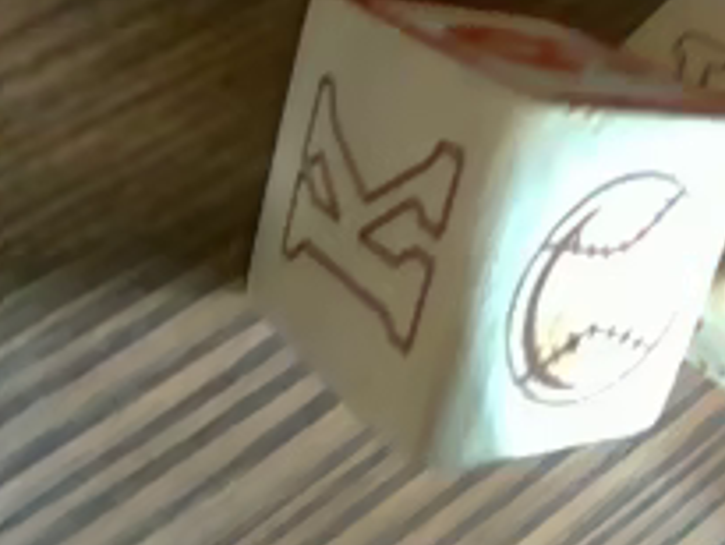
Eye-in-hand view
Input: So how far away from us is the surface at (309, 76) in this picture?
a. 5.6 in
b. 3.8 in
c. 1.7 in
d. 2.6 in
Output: b
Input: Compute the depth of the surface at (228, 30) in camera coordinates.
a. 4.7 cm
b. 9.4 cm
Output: b
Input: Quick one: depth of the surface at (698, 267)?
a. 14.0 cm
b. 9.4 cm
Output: b
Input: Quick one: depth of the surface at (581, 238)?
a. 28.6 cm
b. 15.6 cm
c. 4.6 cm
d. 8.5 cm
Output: d
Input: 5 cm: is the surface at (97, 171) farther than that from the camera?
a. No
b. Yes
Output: b
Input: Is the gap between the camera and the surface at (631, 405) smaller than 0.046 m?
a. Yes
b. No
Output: b
